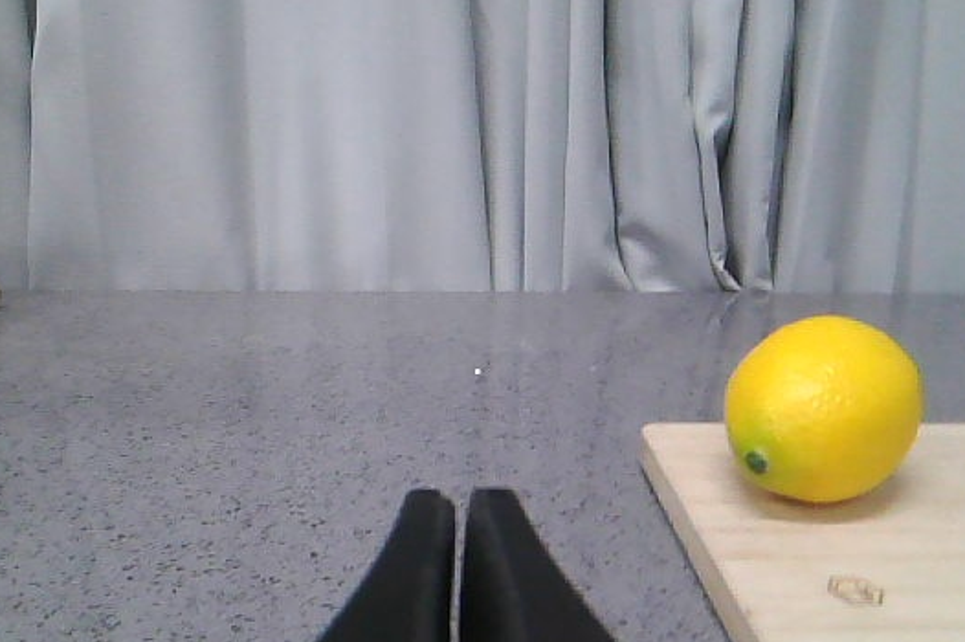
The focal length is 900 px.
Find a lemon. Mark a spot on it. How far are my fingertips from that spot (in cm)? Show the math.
Where the fingertips would meet: pixel (458, 554), depth: about 11.6 cm
Lemon: pixel (824, 397), depth: about 33.0 cm
Ahead = object depth - fingertip depth = 33.0 - 11.6 = 21.4 cm
Right of the fingertips: about 13.2 cm
Down from the fingertips: about 0.3 cm
Total distance = sqrt(ahead^2 + right^2 + down^2) = sqrt(21.4^2 + 13.2^2 + 0.3^2) = 25.1 cm
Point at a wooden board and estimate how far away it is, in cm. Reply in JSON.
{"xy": [883, 613], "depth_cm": 28.5}
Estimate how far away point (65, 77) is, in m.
0.696
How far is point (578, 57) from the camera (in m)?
0.689
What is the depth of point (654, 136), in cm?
71.1
